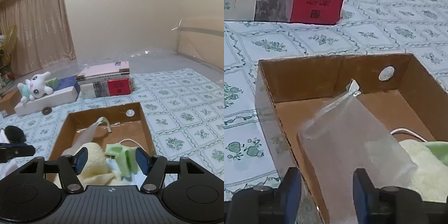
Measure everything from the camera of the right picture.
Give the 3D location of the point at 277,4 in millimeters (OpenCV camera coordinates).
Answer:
(-99, -182, 506)

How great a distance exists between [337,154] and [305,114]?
0.100 metres

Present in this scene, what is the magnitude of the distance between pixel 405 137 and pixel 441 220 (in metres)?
0.297

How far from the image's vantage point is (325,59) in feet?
1.165

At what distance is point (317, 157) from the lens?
29.6 centimetres

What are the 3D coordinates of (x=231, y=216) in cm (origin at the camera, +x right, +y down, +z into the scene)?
(-2.9, 3.0, 8.1)

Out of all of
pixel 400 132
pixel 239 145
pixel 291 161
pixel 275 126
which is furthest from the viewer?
pixel 400 132

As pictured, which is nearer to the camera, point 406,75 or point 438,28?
point 406,75

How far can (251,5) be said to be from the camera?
0.491 meters

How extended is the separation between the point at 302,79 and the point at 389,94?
0.141 m

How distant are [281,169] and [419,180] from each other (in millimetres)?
130

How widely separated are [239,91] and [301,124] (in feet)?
0.294

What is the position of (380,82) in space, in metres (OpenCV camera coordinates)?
(0.061, -0.041, 0.427)

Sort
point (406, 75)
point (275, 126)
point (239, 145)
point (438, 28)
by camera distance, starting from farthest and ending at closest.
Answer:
1. point (438, 28)
2. point (406, 75)
3. point (239, 145)
4. point (275, 126)

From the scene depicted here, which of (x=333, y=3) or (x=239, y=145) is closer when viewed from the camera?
(x=239, y=145)

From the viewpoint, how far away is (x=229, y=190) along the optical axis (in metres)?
0.274

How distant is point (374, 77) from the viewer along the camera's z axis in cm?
41.6

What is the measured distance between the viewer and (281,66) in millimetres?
335

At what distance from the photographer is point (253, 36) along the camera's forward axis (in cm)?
46.6

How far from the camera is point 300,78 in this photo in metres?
0.358

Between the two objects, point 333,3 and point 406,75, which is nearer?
point 406,75

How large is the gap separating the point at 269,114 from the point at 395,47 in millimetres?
340

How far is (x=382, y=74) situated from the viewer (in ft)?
1.371
